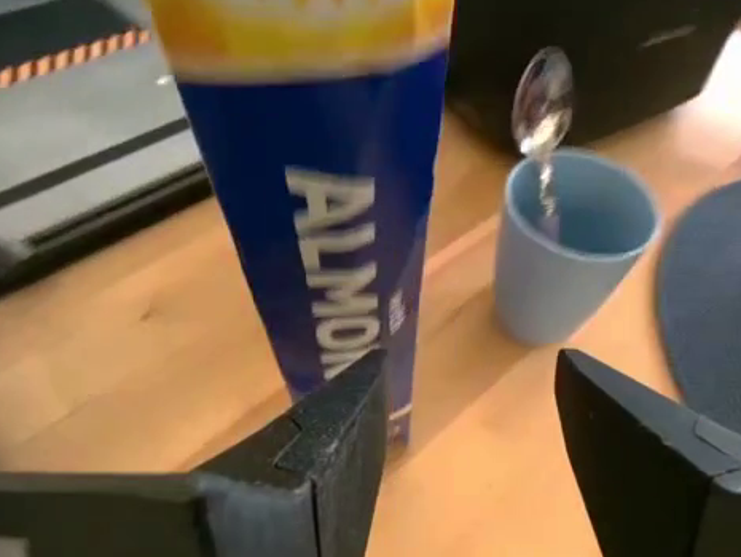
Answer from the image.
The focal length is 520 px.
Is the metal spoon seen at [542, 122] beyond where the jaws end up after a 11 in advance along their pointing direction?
no
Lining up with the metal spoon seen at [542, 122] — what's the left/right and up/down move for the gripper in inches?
right by 1.9, up by 1.6
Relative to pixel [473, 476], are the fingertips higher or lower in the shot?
higher
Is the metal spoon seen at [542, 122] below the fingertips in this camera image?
no
